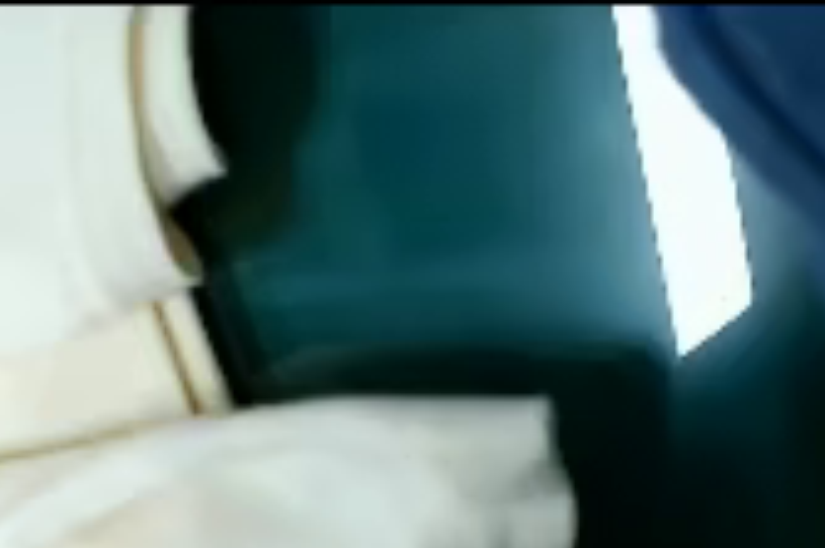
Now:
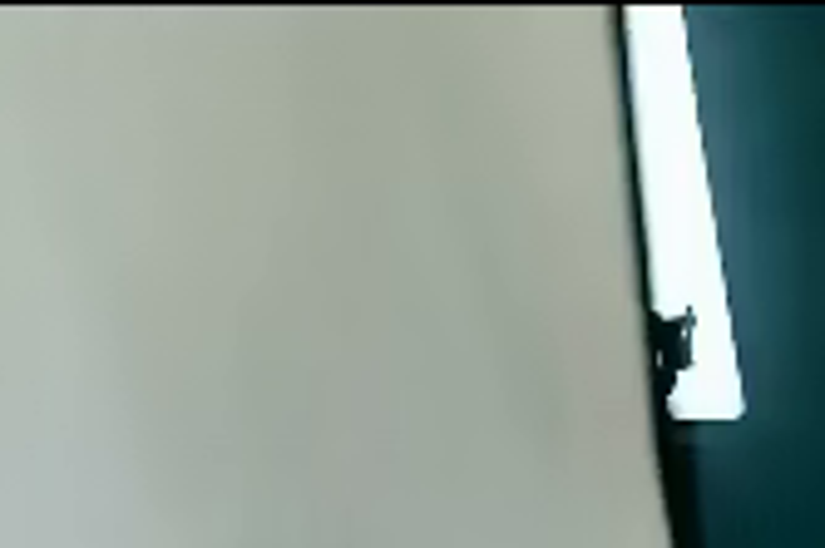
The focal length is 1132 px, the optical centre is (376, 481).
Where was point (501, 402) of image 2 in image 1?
out of view
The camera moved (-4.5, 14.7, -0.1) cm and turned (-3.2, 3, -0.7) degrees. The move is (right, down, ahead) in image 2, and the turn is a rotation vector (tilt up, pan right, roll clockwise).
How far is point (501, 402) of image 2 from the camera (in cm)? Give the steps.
In image 1: out of view, so can't triangulate
Depth ≈ 26.8 cm
